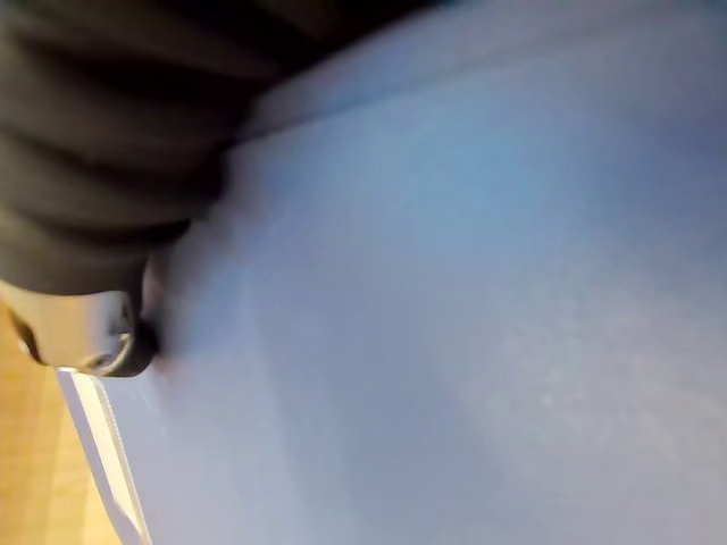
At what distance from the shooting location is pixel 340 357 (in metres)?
0.085

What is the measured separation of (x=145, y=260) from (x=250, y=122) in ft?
0.211

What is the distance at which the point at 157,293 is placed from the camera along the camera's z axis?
138mm

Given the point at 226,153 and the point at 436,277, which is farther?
the point at 226,153

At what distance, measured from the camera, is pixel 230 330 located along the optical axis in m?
0.113

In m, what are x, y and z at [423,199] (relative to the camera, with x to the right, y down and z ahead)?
(0.012, -0.016, 0.062)

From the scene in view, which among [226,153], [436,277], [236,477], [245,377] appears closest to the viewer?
[436,277]

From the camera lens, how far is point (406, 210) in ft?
0.211

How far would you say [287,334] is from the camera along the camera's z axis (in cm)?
9.5

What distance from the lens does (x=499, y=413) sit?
0.065 meters

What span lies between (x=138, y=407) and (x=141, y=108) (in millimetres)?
180

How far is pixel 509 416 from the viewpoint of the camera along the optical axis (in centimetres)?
6.4

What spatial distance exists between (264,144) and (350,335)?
1.97 inches

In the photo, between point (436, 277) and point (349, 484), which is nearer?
point (436, 277)

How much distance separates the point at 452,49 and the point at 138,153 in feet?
0.228

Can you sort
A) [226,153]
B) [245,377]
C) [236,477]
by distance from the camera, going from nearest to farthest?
[226,153]
[245,377]
[236,477]

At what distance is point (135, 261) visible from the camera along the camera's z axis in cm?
11.1

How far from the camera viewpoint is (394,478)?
87 mm

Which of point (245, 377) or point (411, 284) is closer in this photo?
point (411, 284)

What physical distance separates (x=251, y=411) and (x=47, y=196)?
0.085 meters

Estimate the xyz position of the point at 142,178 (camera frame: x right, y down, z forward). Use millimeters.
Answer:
(-52, -26, 84)

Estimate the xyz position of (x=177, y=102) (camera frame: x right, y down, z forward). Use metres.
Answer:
(-0.038, -0.040, 0.074)
